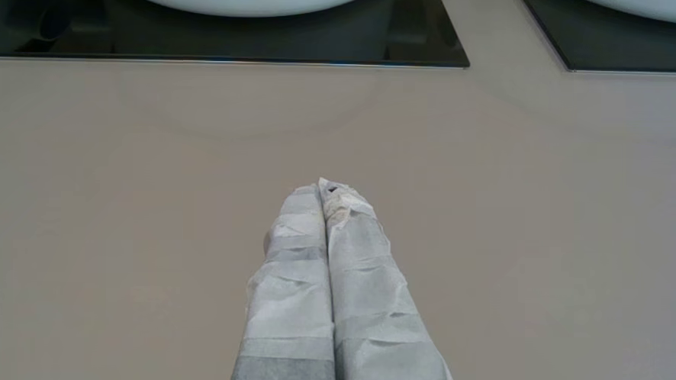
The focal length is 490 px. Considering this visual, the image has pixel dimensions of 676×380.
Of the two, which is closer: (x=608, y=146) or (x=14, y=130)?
(x=14, y=130)

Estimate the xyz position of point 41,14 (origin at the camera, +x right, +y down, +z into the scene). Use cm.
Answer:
(-25.5, -15.2, 40.4)

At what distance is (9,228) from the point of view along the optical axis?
0.260 m

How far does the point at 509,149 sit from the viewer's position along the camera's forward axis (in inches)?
13.81

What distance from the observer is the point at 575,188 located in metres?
0.332

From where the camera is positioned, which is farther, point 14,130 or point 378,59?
point 378,59

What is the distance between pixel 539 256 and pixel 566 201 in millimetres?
52

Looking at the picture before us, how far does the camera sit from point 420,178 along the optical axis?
0.323 m

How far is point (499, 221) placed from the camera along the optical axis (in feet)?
1.004

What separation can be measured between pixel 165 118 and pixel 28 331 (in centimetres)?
16.7

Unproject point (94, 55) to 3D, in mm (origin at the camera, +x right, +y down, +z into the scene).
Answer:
(-192, -106, 374)

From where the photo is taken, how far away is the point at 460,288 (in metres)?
0.271

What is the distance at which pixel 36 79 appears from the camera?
34.9 cm

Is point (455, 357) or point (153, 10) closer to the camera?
point (455, 357)

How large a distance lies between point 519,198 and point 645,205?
8.0 centimetres

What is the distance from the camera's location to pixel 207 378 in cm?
21.9

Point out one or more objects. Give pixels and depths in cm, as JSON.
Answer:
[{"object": "desk", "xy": [21, 236], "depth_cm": 25.8}]

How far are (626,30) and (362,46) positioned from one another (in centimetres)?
23.7
